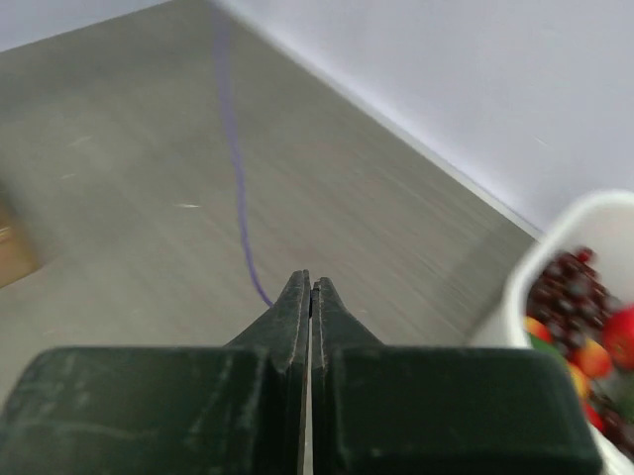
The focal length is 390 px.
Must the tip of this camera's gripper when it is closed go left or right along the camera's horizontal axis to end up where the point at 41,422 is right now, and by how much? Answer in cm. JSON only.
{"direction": "left", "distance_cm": 1.9}

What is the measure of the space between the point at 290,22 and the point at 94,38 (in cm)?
33.7

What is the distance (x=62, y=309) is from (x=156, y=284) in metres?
0.094

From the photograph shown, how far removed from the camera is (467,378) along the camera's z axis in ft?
0.109

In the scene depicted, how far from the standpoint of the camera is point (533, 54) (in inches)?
17.90

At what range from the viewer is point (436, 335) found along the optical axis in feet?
1.465

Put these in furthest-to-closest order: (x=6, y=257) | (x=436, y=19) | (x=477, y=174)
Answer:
1. (x=477, y=174)
2. (x=436, y=19)
3. (x=6, y=257)

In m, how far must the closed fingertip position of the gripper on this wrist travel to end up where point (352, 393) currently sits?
0.116

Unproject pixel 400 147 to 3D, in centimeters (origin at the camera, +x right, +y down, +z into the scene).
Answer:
(12.9, -14.0, 60.8)

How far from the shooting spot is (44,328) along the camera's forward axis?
391 millimetres

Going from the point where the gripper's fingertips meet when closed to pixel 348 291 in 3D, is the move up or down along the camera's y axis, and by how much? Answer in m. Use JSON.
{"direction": "down", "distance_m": 0.047}

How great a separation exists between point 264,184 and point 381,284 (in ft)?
0.681

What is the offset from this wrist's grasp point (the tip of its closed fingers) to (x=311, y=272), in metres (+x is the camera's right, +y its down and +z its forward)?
(-0.006, 0.025, 0.320)

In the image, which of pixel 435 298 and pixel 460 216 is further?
pixel 460 216

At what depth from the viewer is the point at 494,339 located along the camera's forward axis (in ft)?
1.170

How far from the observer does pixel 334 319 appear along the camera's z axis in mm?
98

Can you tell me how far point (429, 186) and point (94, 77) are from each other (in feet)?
1.779

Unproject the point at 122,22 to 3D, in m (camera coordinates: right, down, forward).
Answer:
(-0.351, -0.384, 0.686)

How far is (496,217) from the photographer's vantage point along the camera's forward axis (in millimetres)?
558

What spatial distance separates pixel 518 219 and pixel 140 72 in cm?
63.5

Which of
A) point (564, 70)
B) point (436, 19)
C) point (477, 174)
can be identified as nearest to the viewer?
point (564, 70)

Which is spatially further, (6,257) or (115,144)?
(115,144)

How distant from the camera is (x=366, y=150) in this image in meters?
0.595

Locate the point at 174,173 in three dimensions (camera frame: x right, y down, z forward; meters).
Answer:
(-0.193, -0.085, 0.520)

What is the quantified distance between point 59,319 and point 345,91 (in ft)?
1.750

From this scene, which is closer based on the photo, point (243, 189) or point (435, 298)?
point (435, 298)

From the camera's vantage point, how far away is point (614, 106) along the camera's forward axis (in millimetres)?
427
